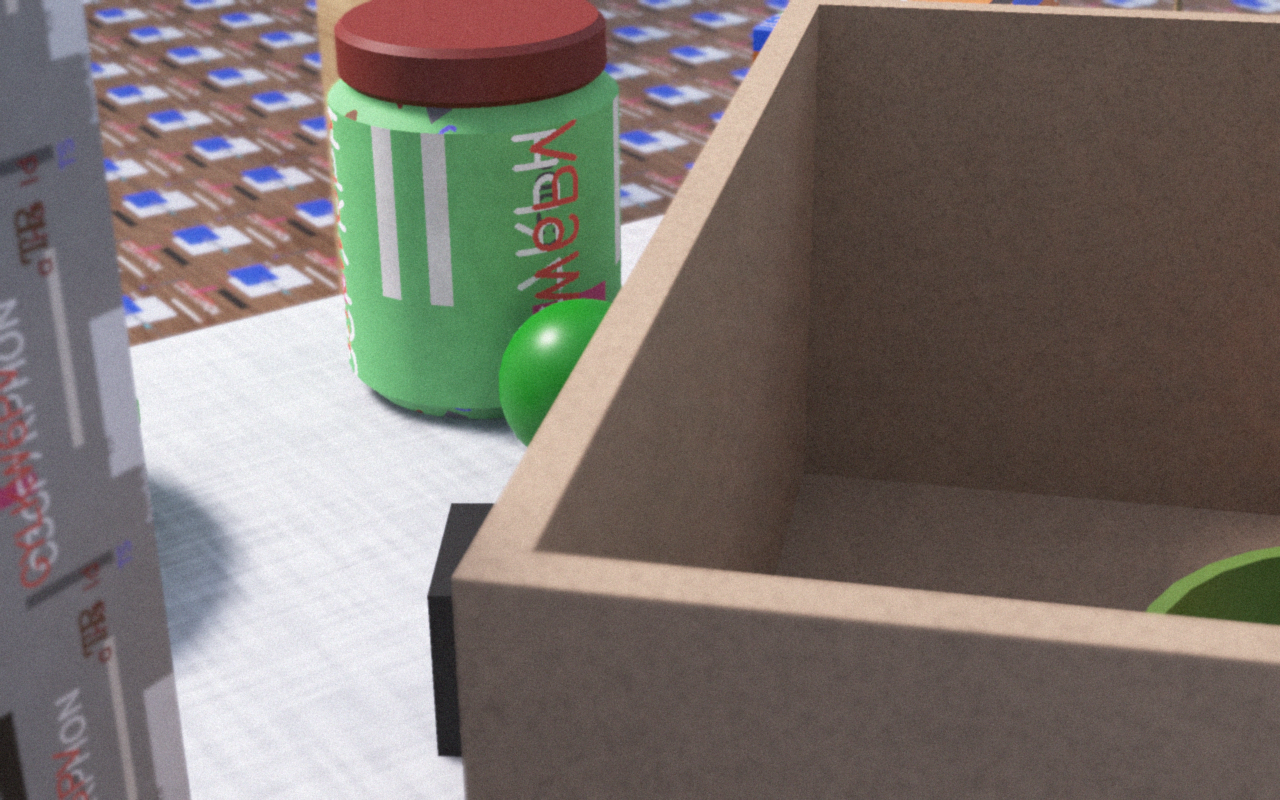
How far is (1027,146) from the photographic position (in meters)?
0.421

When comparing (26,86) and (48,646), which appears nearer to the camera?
(26,86)

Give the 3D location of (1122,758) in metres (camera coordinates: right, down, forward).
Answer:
(0.048, 0.036, 0.187)

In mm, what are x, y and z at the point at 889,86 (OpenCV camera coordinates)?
(56, -70, 421)

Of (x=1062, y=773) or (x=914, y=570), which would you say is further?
(x=914, y=570)

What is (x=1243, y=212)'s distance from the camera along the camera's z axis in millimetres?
417

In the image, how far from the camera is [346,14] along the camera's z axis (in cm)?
49.2

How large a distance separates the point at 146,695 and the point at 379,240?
10.16 inches

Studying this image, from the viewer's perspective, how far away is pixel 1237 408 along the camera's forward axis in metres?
0.436

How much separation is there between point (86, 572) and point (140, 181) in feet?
9.781

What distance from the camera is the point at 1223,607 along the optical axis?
0.329 m

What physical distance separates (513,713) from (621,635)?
1.6cm

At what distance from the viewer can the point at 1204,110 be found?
16.11 inches

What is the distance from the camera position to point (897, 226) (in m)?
0.435

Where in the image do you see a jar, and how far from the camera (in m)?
(469,186), 0.469 m

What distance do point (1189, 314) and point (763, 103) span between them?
0.444 ft

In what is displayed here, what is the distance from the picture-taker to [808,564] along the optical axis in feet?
1.401

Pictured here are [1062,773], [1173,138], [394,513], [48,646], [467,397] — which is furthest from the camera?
[467,397]
